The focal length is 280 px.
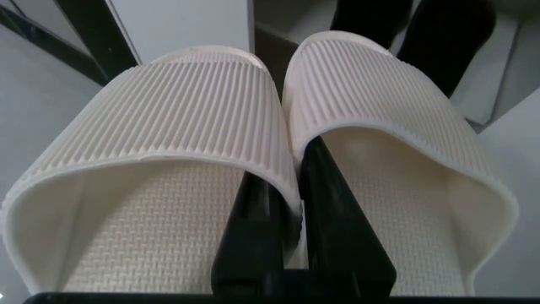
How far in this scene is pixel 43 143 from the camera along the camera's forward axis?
28.07 inches

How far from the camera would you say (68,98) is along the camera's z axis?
0.75m

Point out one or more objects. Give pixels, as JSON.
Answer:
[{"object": "white slippers", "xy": [194, 110]}]

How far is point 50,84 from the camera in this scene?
2.574 feet
